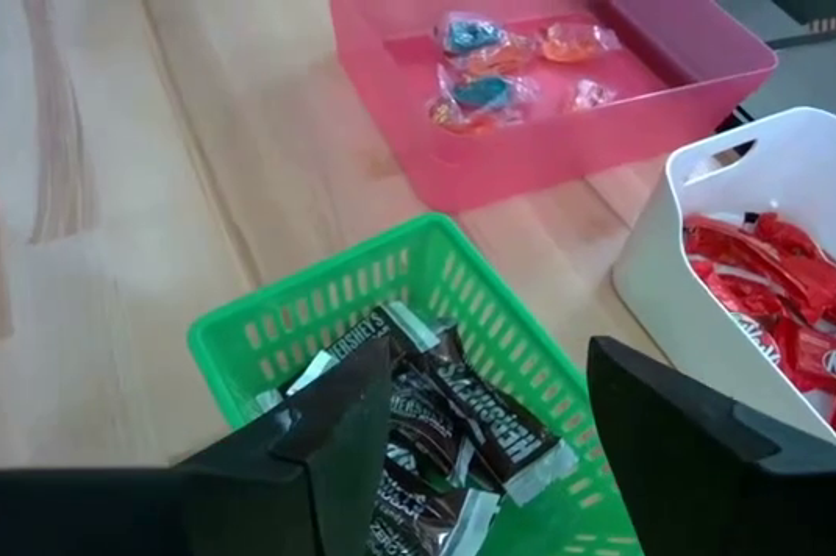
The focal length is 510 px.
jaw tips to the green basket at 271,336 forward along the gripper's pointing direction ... 85 millimetres
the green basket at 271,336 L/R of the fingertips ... left
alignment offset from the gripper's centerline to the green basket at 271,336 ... left 84 millimetres, then down 37 millimetres
